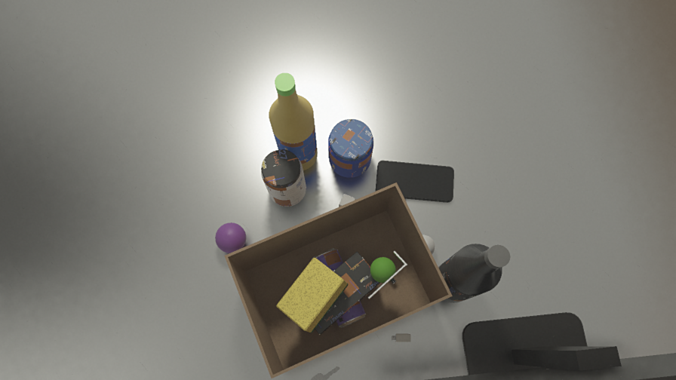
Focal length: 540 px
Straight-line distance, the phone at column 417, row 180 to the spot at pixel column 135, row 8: 71 centimetres.
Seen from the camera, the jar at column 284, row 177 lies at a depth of 92 centimetres.
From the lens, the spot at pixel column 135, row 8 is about 117 centimetres away.
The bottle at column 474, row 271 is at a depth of 78 centimetres.
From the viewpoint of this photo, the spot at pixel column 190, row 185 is 106 centimetres away.
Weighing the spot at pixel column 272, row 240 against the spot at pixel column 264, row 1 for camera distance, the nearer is the spot at pixel column 272, row 240.
